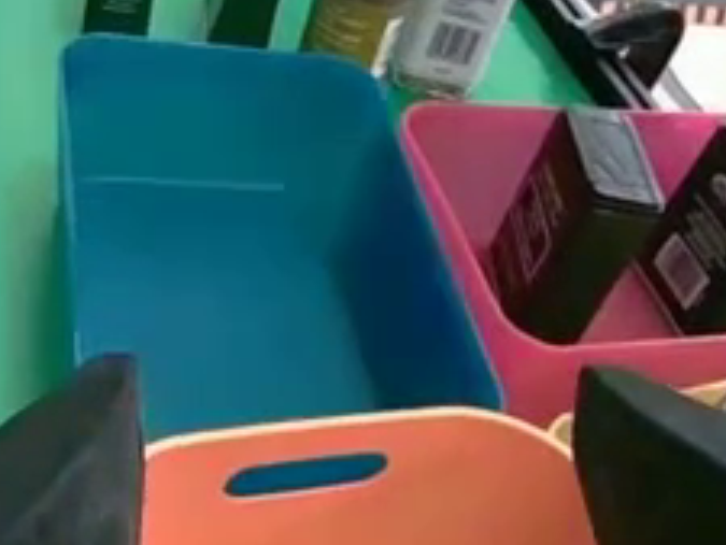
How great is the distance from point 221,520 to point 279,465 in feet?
0.076

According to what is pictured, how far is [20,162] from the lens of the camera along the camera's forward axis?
1.399ft

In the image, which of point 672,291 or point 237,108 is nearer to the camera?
point 237,108

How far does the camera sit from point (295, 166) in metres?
0.452

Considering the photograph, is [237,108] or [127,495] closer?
[127,495]

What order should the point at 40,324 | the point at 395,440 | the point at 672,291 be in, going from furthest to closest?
1. the point at 672,291
2. the point at 40,324
3. the point at 395,440

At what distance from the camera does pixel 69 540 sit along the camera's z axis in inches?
3.15

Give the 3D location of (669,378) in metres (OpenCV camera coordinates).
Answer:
(0.102, 0.035, 0.366)

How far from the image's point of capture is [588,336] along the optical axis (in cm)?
45.1

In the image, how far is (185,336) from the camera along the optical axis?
1.278 ft

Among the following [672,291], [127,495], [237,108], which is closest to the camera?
[127,495]

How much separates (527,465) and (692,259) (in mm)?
200

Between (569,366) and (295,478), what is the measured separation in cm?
10.7

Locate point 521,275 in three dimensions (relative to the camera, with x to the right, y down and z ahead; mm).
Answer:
(62, 1, 429)

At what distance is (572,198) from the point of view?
39.7 centimetres

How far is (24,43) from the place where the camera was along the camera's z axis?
481 millimetres

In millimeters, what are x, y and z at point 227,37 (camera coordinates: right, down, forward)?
(-68, -118, 516)

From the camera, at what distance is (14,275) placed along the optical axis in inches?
15.11

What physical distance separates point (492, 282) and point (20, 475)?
383mm

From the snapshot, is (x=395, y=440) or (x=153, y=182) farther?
(x=153, y=182)

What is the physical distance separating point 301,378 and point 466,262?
0.261 feet

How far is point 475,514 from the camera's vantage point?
0.310 metres

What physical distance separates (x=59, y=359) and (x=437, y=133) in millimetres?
174
